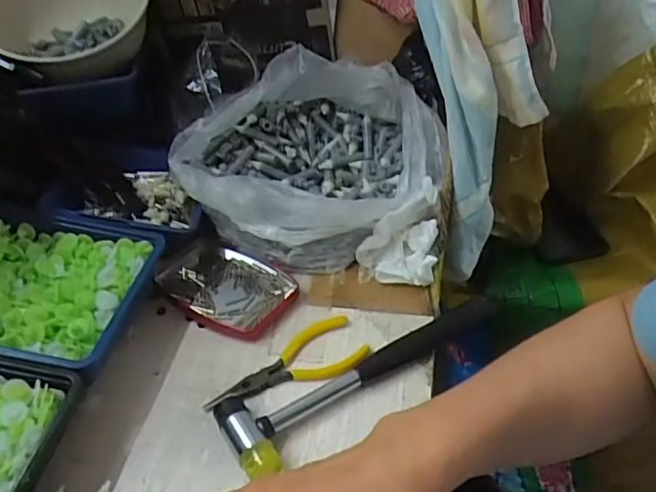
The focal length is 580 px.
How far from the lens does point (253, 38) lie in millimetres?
682

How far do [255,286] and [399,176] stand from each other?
166 mm

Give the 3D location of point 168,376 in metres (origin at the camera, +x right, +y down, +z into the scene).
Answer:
(-0.122, 0.100, 0.444)

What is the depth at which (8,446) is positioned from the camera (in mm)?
349

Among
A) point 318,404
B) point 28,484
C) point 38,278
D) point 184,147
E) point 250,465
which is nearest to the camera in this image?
point 28,484

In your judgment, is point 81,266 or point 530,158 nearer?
point 81,266

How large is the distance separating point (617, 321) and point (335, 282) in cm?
23.7

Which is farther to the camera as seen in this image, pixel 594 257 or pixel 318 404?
pixel 594 257

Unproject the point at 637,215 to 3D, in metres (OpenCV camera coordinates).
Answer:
(0.330, -0.032, 0.620)

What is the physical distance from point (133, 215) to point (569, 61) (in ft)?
1.77

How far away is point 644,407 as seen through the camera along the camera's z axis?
341 mm

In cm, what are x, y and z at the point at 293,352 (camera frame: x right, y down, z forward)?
(-2.7, 8.4, 45.5)

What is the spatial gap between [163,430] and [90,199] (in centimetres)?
24.7

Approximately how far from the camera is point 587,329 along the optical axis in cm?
34.2

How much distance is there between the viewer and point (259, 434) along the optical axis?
15.20 inches

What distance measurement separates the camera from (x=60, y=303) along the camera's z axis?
1.427ft

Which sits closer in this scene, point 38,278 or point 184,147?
point 38,278

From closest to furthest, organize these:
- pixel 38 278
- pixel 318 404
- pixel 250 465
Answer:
1. pixel 250 465
2. pixel 318 404
3. pixel 38 278

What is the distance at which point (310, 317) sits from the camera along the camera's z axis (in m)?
0.48

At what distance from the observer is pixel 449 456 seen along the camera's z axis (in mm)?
248

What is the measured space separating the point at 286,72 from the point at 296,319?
0.24 m

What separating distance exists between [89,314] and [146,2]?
33.0 centimetres

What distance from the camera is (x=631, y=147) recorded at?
62.2cm
